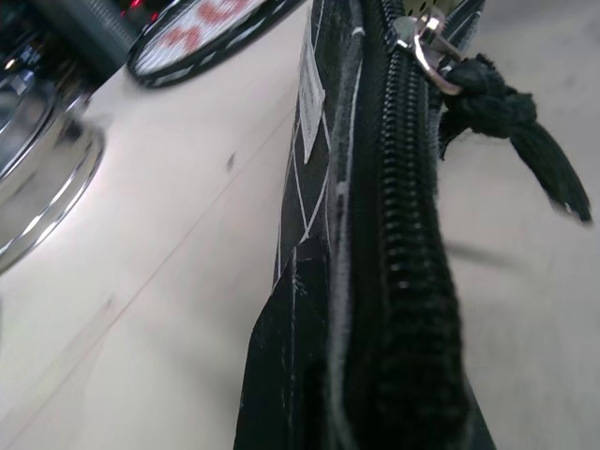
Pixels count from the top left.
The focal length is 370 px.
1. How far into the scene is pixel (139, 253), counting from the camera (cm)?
approx. 23.9 centimeters
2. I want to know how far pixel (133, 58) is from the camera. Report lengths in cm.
approx. 45.7 centimeters
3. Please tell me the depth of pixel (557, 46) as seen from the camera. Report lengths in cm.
approx. 17.8 centimeters
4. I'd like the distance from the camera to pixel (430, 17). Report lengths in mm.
approx. 67 millimeters
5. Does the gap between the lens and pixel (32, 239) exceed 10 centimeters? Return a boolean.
true
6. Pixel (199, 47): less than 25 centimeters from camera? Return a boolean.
false
